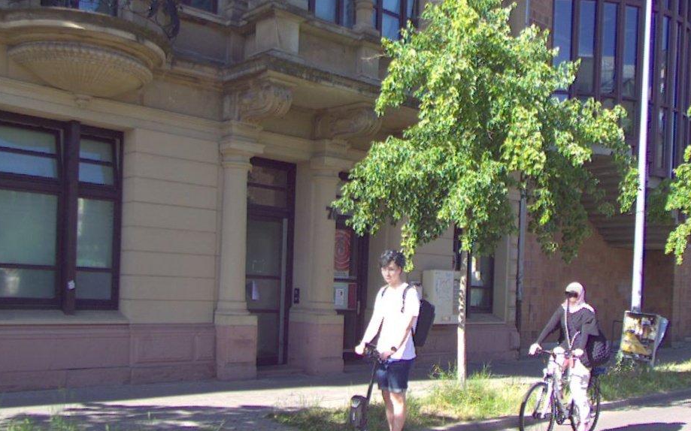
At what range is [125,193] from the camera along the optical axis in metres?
10.6

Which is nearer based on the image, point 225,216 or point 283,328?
point 225,216

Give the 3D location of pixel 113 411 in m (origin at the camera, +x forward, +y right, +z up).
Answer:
(8.15, -2.64, -2.14)

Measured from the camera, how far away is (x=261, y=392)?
33.0 ft

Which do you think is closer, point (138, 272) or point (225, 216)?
point (138, 272)

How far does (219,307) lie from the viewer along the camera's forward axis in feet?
36.7

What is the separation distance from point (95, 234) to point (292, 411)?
4.00 metres

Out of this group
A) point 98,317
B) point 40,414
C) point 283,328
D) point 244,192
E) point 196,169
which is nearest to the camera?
point 40,414

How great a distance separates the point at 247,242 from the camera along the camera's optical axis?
11.4 meters

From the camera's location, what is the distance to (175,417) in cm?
809

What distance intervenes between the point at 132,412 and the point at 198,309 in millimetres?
2944

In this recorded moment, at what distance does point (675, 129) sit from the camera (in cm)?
1986

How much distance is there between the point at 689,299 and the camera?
78.2ft

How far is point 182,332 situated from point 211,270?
3.41 ft

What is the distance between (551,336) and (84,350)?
5.99 m

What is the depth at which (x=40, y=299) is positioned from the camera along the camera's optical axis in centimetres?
973

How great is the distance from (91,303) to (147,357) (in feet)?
3.51

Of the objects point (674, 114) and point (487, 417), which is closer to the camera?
point (487, 417)

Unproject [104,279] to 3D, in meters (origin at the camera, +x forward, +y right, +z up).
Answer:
(10.43, -3.46, -0.88)

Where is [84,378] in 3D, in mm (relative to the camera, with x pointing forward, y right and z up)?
(9626, -3502, -2097)

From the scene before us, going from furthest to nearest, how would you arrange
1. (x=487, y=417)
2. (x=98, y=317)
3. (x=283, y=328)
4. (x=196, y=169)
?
(x=283, y=328) > (x=196, y=169) > (x=98, y=317) > (x=487, y=417)

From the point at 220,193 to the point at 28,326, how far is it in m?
3.51

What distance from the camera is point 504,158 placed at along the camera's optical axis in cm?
973
